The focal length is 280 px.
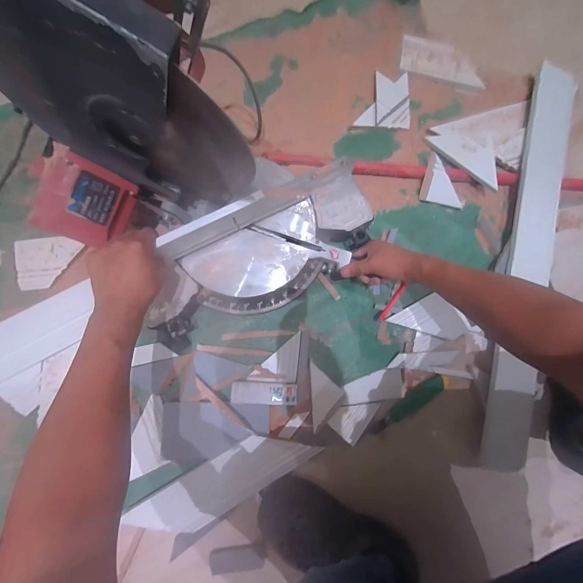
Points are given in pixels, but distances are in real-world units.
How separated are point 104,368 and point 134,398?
283 millimetres

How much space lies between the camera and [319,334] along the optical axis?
0.569 m

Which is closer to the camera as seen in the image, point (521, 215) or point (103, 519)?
point (103, 519)

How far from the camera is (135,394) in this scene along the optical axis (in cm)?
53.7

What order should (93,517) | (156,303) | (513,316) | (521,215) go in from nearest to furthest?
(93,517), (513,316), (156,303), (521,215)

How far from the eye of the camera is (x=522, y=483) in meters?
0.553

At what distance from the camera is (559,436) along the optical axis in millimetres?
563

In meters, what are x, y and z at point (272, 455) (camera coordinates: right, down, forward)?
(-0.035, 0.305, 0.520)

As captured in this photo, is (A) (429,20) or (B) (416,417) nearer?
(B) (416,417)

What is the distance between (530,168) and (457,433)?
57.9 centimetres

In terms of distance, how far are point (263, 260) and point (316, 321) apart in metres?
0.169

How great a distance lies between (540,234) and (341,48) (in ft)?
1.989

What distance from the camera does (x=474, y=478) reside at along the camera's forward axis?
555mm

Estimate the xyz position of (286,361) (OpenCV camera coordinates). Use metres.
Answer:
(-0.011, 0.138, 0.555)

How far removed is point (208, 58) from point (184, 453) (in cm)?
75.9

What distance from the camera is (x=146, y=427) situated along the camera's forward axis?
0.526m

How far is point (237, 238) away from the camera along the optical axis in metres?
0.501

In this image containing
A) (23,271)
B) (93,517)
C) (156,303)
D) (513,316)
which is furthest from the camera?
(23,271)

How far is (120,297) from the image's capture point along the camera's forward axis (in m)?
0.348

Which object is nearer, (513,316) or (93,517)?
(93,517)

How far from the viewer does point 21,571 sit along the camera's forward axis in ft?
0.648

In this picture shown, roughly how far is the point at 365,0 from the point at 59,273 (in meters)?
0.894

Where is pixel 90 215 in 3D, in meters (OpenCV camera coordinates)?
(-0.278, -0.105, 0.388)
